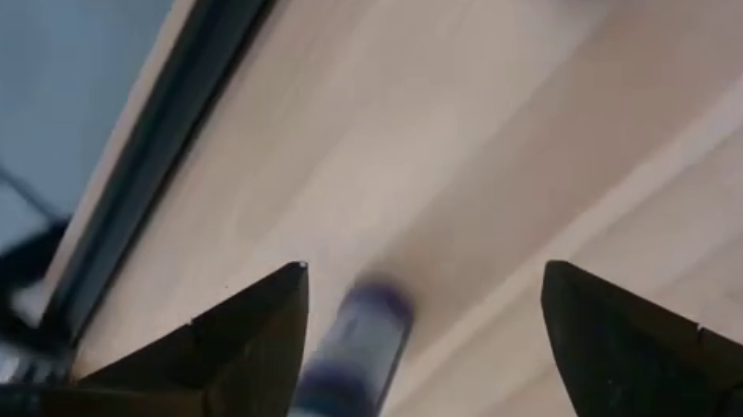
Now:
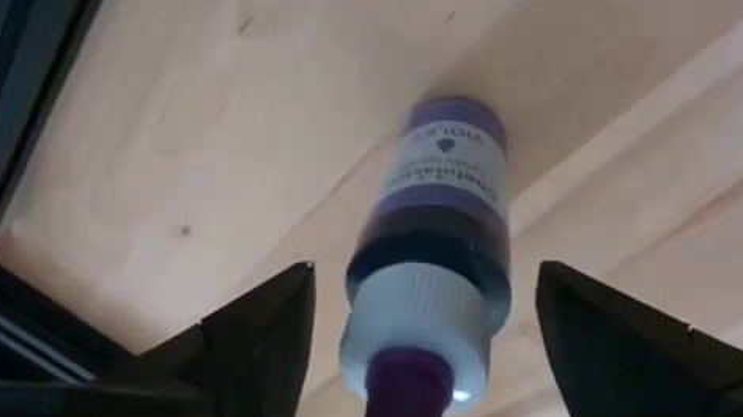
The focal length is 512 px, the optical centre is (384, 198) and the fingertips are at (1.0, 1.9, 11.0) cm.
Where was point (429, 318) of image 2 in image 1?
out of view
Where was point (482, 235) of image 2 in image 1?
[354, 407]
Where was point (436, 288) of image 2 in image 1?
out of view
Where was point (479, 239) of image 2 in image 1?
[353, 410]
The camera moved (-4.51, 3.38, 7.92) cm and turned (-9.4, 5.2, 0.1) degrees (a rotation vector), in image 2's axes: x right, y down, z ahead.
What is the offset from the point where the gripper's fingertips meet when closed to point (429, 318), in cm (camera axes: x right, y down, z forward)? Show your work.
Same point in image 1: out of view, so can't triangulate
Depth ≈ 8.6 cm
Right of the camera = (x − centre x) × depth / focal length = (429 − 384) × 8.6 / 512 = 0.8 cm
Down from the camera = (y − centre y) × depth / focal length = (318 − 198) × 8.6 / 512 = 2.0 cm
Offset = (right, down, depth) − fingertips = (0.8, 2.0, 8.6) − (1.0, 1.9, 11.0) = (-0.2, 0.1, -2.4) cm
Would closing now pinch that exact spot? yes
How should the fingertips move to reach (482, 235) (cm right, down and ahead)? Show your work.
Same point in image 1: (354, 407)
Lens distortion: small
With the camera's turn undone = (354, 407) rotated by (9.4, -5.2, -0.1) degrees = (310, 316)
Disparity in x = 310 − 482 = -172 px
Pixels from centre = 310 − 384 = -74 px
Depth = (focal length × move right − pixels from centre × move ahead) / disparity = (512 × (-4.51) − (-74) × 7.92) / (-172) = (-2309.12 − (-586.08)) / (-172) = -1723.04 / (-172) = 10.0 cm
Right of the camera = (x − centre x) × depth / focal length = (482 − 384) × 10.0 / 512 = 1.9 cm
Down from the camera = (y − centre y) × depth / focal length = (235 − 198) × 10.0 / 512 = 0.7 cm
Offset = (right, down, depth) − fingertips = (1.9, 0.7, 10.0) − (1.0, 1.9, 11.0) = (0.9, -1.2, -1.0) cm
Would closing now pinch that exact spot? maybe
